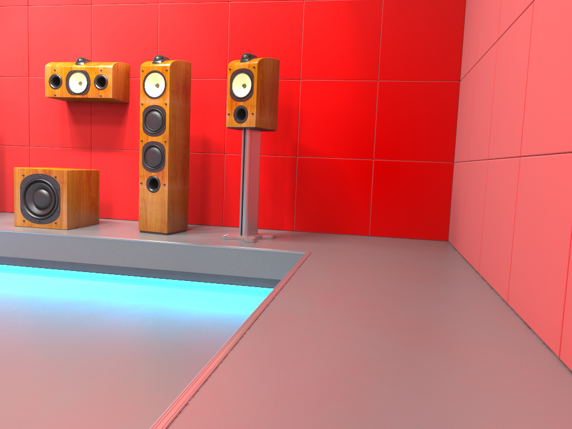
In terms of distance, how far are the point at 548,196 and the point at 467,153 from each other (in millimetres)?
1364

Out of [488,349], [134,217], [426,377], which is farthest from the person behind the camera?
[134,217]

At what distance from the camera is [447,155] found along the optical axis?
3112 mm

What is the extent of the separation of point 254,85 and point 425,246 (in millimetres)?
1359

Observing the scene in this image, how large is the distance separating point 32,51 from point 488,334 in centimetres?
359

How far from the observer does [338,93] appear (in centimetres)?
320

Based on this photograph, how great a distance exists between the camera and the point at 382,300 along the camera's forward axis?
1.67 metres

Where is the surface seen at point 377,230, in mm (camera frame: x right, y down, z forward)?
(596, 104, 3235)

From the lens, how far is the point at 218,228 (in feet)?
11.0

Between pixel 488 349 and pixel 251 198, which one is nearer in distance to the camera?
pixel 488 349

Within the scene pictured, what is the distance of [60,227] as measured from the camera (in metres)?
2.98

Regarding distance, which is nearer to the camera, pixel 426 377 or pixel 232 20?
pixel 426 377

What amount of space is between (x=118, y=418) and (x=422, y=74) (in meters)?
2.62

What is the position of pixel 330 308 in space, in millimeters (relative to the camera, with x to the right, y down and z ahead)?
(139, 295, 1553)

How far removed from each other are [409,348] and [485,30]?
1.78m

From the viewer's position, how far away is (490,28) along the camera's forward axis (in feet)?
7.38

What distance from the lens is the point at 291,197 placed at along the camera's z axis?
3.32 m

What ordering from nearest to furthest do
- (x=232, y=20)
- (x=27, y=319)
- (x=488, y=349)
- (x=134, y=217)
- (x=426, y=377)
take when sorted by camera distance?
(x=426, y=377) < (x=488, y=349) < (x=27, y=319) < (x=232, y=20) < (x=134, y=217)

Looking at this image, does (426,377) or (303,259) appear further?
(303,259)

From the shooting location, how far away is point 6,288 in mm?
2554

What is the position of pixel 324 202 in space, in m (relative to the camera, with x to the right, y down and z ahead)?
(0.25, -0.08, 3.28)

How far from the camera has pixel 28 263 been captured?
3.06 metres

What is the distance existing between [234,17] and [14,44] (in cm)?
166
